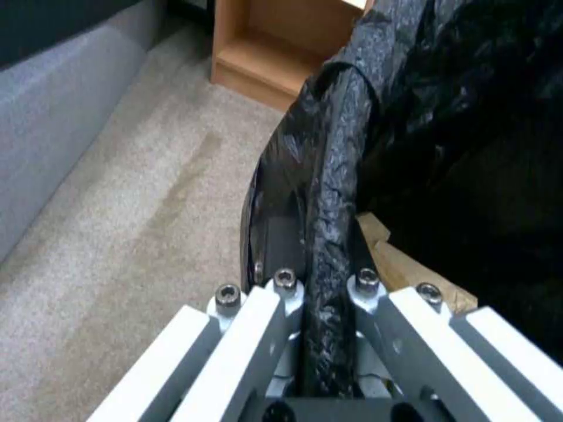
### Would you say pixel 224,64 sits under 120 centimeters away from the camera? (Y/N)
Y

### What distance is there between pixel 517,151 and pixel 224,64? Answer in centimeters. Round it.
I'd say 78 centimeters.

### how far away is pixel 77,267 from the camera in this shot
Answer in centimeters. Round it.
About 44 centimeters.

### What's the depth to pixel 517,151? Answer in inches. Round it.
8 inches.

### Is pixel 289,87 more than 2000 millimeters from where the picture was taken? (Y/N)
N

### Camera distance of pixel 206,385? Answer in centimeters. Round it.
6 centimeters.

